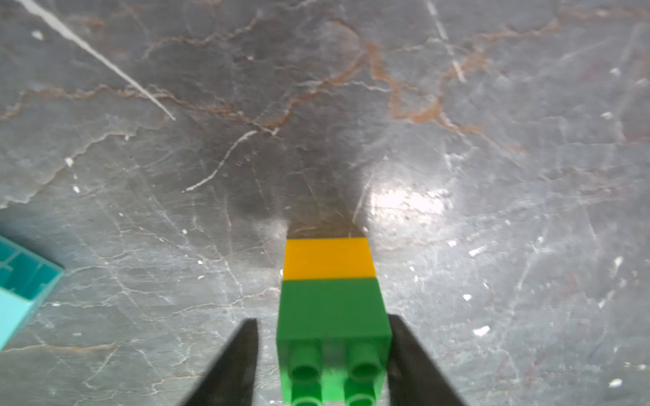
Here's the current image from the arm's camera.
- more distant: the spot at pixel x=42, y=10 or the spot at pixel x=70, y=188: spot at pixel x=70, y=188
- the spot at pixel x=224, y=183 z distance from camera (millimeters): 93
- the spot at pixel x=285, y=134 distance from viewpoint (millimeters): 85
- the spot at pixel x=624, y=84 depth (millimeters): 83
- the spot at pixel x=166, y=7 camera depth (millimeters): 66
